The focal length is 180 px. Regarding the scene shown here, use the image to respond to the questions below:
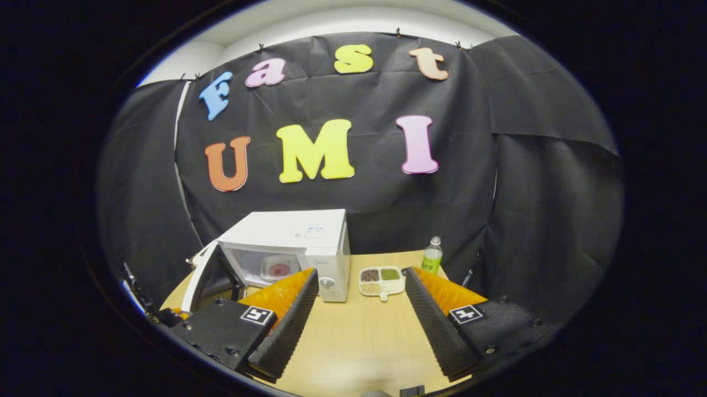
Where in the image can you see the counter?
(359, 342)

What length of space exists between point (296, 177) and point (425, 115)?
2.139ft

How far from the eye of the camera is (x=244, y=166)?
2.380 feet

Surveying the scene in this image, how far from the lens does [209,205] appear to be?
2.412 feet

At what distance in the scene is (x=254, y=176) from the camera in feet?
2.448

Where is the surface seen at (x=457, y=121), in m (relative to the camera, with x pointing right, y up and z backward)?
(0.461, 0.428, -0.628)

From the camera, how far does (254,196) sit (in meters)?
0.774

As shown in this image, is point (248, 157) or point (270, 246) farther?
point (248, 157)

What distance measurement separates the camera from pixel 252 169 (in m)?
0.733

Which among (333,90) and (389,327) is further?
(333,90)

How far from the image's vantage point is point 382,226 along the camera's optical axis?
0.804m

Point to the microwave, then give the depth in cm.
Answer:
(293,248), 40.8 cm

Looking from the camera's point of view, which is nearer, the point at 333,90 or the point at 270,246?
the point at 270,246

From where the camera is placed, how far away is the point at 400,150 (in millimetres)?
697

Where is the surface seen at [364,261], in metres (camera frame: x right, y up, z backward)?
(0.033, -0.274, -0.697)

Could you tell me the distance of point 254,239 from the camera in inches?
17.29

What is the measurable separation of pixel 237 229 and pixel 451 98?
3.512 ft

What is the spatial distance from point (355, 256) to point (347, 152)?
511mm

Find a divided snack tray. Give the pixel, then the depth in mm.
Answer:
(381,280), 553 mm

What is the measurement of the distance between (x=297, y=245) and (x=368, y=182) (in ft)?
1.471

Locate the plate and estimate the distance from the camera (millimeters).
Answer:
[277, 268], 569 millimeters

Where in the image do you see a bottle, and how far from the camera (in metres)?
(432,255), 0.464 metres
